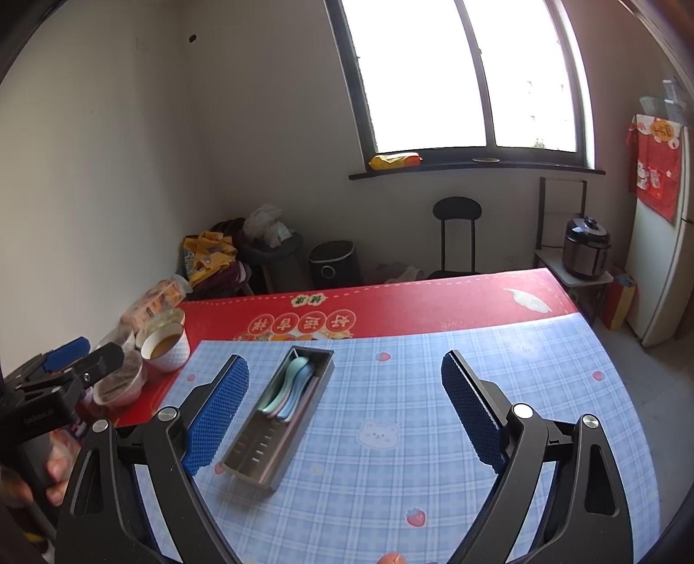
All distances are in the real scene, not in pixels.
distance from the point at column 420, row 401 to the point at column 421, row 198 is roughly 1.097 m
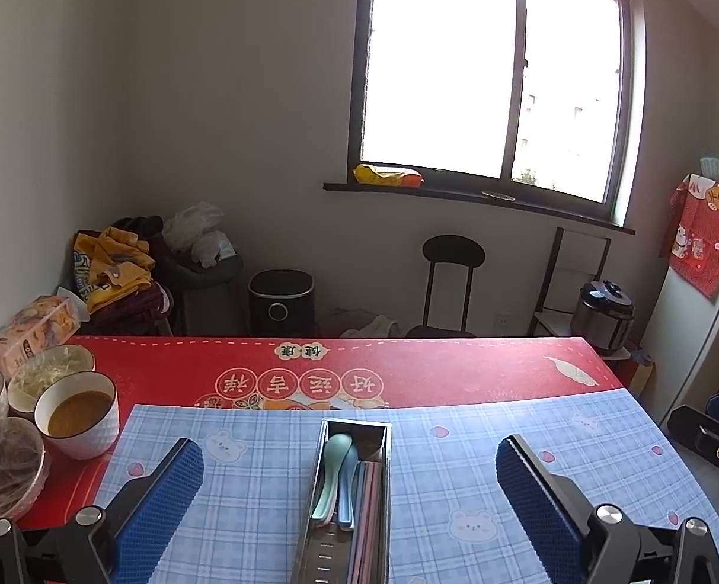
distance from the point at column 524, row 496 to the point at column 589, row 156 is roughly 1.984 m
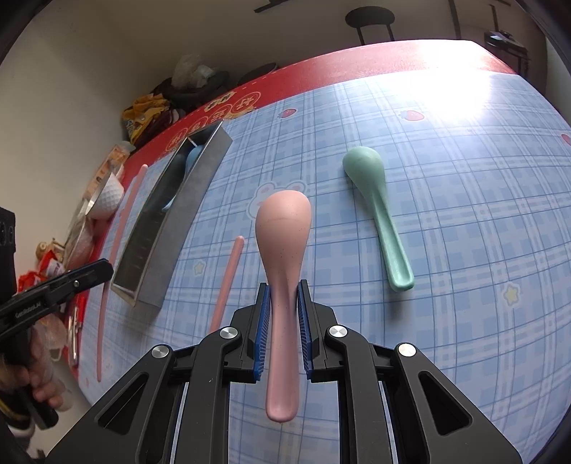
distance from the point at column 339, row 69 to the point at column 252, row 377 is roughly 0.455 m
